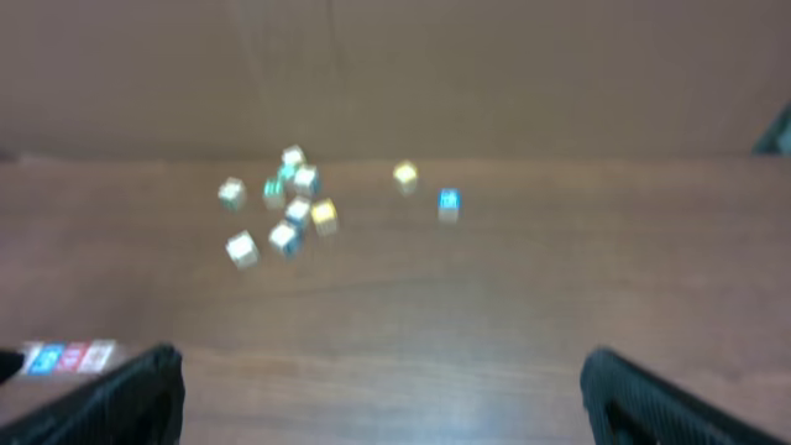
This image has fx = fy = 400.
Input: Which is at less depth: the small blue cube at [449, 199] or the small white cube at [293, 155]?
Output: the small blue cube
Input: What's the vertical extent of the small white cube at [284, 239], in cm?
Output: 3 cm
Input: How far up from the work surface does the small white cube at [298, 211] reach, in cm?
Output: 3 cm
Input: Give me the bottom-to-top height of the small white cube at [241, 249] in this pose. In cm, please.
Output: 3 cm
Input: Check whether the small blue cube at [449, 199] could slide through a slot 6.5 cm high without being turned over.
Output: yes
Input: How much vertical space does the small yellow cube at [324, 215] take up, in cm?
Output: 3 cm
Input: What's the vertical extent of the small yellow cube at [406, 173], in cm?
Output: 3 cm
